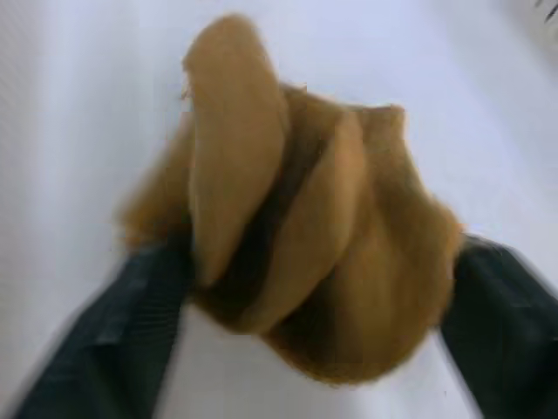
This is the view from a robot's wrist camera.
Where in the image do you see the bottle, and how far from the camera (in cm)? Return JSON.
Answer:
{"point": null, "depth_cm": null}
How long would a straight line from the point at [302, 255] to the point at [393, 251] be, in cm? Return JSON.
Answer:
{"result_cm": 2.0}
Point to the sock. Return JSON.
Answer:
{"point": [296, 253]}
